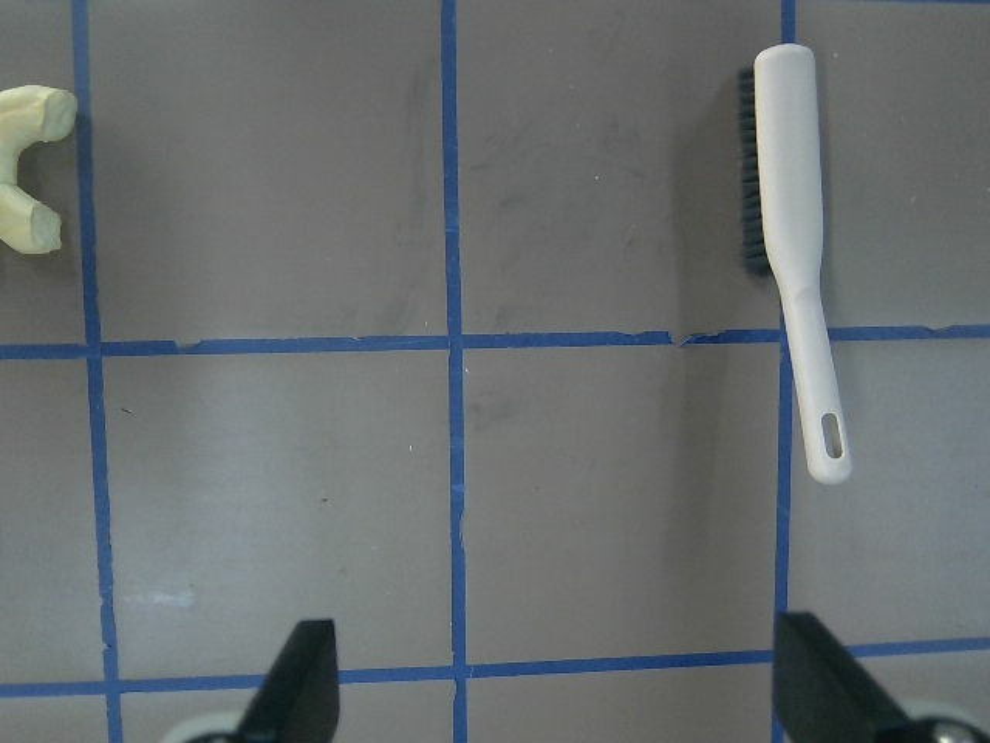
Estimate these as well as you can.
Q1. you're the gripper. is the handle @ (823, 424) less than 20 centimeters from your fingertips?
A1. No.

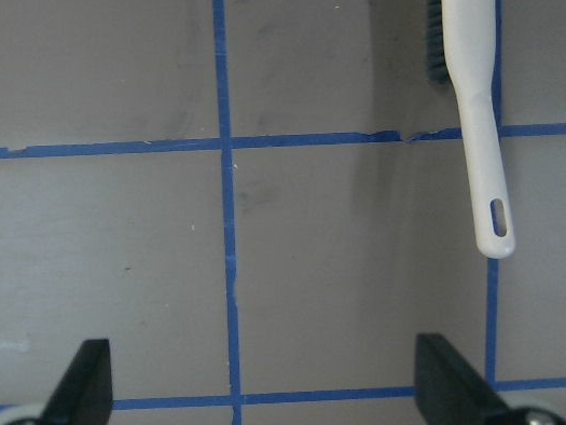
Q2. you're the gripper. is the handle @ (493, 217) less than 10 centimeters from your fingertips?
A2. No.

